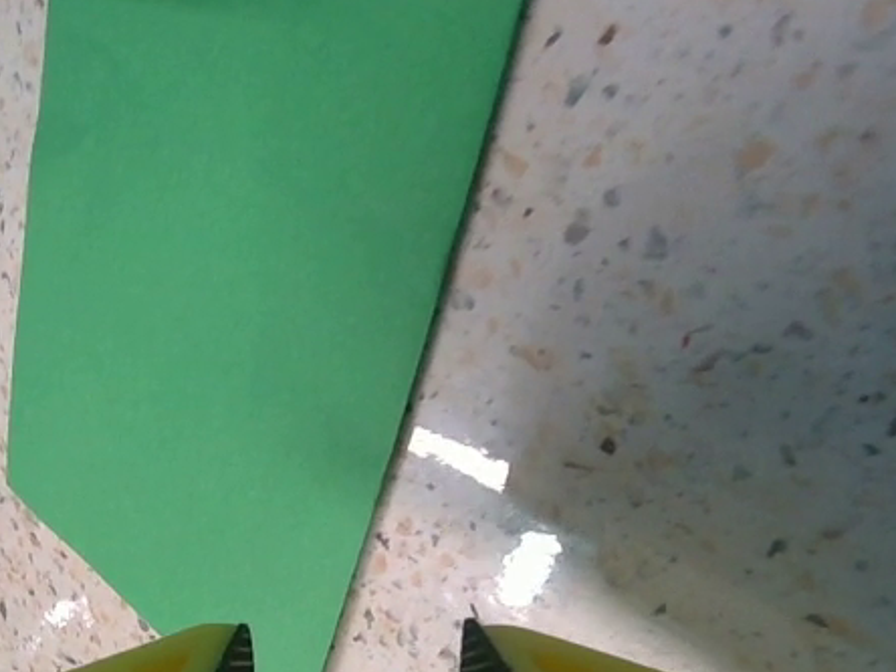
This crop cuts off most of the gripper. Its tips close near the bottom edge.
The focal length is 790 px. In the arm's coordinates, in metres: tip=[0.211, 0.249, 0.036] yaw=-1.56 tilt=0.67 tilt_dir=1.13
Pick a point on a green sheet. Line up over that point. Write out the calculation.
Green sheet: pixel (277, 53)
Spot straight below the gripper: (473, 573)
Gap right in the image ≈ -0.033 m
Gap up in the image ≈ 0.076 m
Image right, in the arm's axes = (cos(yaw), sin(yaw)) = (cos(-1.56), sin(-1.56)) = (0.011, -1.000)
Image up, in the arm's axes = (-sin(yaw), cos(yaw)) = (1.000, 0.011)
Move = gap right × image right + gap up × image up = -0.033 × (0.011, -1.000) + 0.076 × (1.000, 0.011) = (0.076, 0.034) m
New position = tip + move = (0.211, 0.249) + (0.076, 0.034) = (0.287, 0.283) m
Length of the move = √(0.076² + 0.034²) = 0.083 m
Lined up to begin with (within 0.02 m)? 0.083 ≥ 0.02, so no
